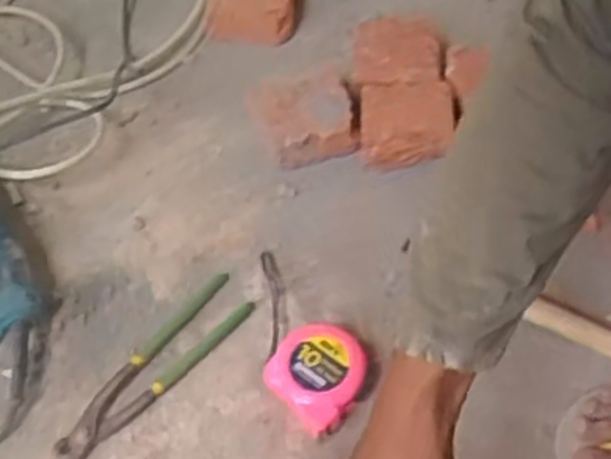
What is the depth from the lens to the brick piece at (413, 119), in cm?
99.3
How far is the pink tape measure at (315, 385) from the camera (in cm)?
80.9
